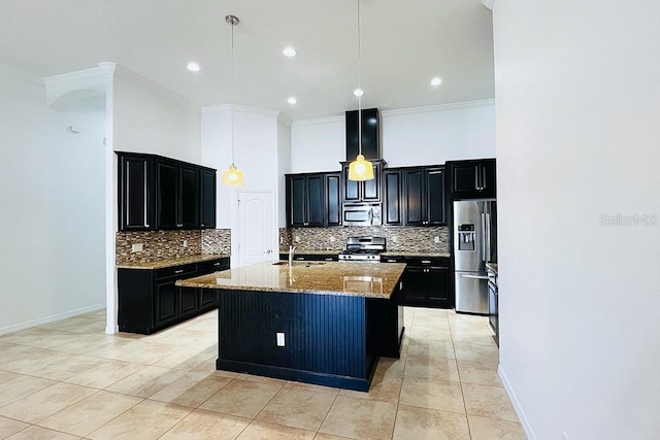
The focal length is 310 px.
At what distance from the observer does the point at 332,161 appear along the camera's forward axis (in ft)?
21.3

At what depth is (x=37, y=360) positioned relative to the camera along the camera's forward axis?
3430 mm

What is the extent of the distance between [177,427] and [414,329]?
306 cm

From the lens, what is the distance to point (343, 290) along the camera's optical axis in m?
2.42

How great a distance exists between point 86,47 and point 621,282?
543 cm

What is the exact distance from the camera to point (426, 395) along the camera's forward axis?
265 centimetres

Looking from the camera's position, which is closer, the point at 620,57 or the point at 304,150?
the point at 620,57

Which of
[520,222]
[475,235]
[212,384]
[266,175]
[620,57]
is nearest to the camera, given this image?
[620,57]

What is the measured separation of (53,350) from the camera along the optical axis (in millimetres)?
3682

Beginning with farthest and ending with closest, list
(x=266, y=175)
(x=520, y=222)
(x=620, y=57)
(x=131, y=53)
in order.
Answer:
(x=266, y=175)
(x=131, y=53)
(x=520, y=222)
(x=620, y=57)

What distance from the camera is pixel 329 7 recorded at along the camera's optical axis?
315 centimetres

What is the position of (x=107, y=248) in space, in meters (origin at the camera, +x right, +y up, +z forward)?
(-3.04, -0.40, 4.30)

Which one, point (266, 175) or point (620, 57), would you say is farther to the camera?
point (266, 175)

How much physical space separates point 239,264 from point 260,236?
639 mm

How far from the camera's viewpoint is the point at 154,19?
3.32 m

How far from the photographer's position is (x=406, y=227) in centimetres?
595

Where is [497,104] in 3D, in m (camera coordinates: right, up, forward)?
(1.54, 1.06, 2.89)

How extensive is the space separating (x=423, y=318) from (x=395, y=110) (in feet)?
12.7

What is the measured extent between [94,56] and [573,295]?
5.53 m

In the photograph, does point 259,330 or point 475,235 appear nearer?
point 259,330

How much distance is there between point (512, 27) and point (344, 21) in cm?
169

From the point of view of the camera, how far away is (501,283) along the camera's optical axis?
2893 millimetres

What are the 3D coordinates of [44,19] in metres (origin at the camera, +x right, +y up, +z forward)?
(-3.01, 2.12, 3.32)
